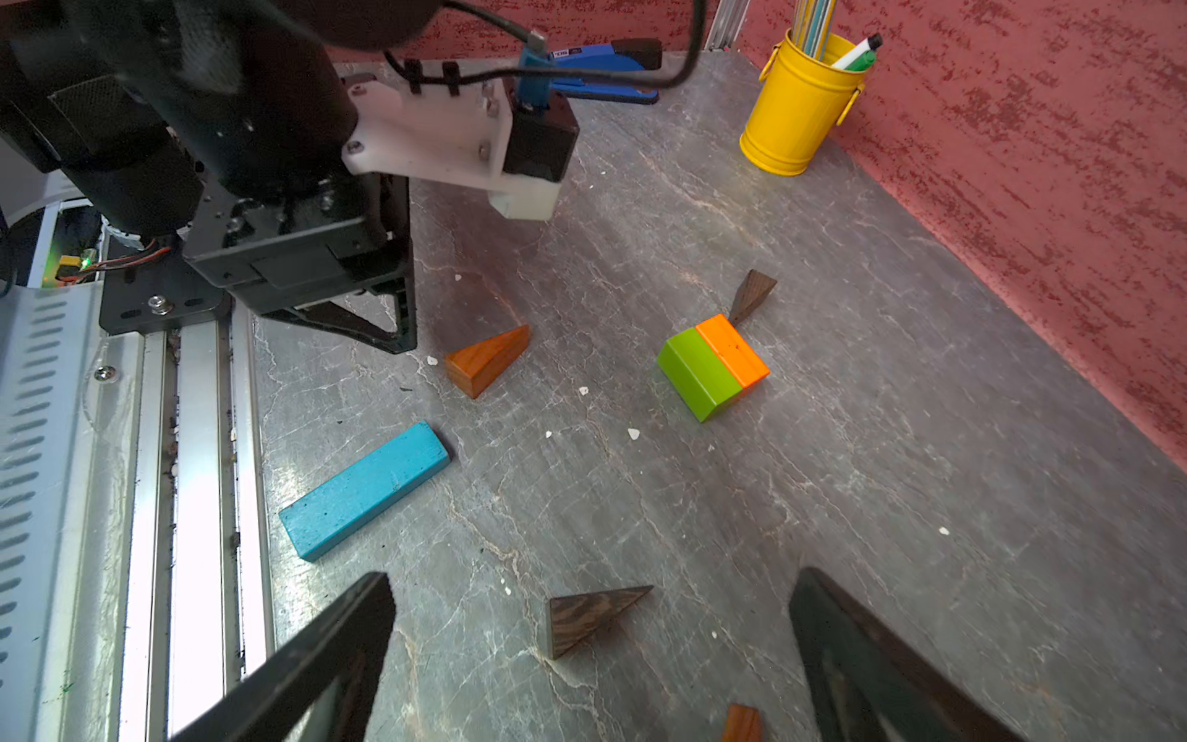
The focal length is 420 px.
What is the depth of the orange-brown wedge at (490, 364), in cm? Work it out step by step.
Physical size ≈ 5.9 cm
Opposite edges: (451, 381), (524, 350)
Apparent size = √((524 - 451)² + (381 - 350)²) = 79 px
Distance from the camera = focal length × physical size / apparent size = 420 × 5.9 / 79 = 31.4 cm
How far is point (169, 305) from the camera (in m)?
0.287
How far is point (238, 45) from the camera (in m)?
0.121
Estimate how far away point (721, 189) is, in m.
0.484
